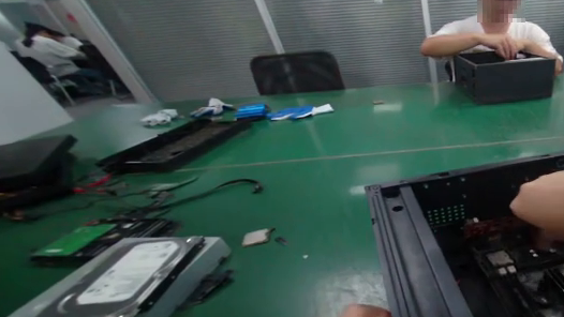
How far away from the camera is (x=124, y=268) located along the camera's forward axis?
533mm

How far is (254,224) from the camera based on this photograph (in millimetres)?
646

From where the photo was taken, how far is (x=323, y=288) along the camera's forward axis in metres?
0.450

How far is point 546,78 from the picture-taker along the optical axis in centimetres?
86.3

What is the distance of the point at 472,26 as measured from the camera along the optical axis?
125.4 cm

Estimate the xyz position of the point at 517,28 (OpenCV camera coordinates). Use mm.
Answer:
(915, -749, 1173)

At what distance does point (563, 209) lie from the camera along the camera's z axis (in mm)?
204

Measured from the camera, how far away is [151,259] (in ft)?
1.741

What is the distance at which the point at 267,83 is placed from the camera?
97.70 inches

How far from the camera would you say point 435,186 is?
358 millimetres
